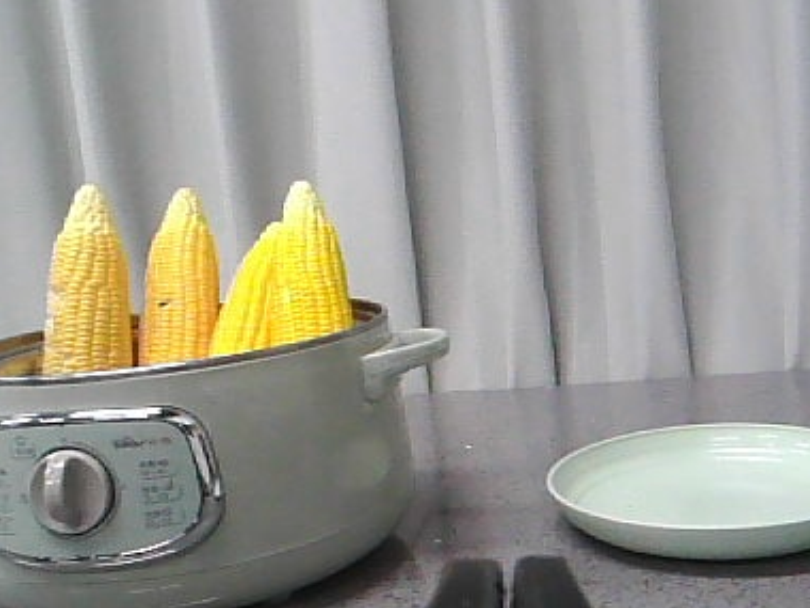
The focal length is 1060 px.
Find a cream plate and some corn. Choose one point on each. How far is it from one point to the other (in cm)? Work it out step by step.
Cream plate: at (706, 489), depth ≈ 64.6 cm
Corn: at (175, 321), depth ≈ 64.6 cm
Gap in the image plane ≈ 34.0 cm
Depth gap = 64.6 - 64.6 = 0.0 cm
Distance = √(gap in the image plane² + depth gap²) = √(34.0² + 0.0²) = 34.0 cm
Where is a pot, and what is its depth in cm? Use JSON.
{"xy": [203, 485], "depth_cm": 49.1}
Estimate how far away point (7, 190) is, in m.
1.015
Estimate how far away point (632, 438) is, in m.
0.699
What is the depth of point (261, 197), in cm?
99.8
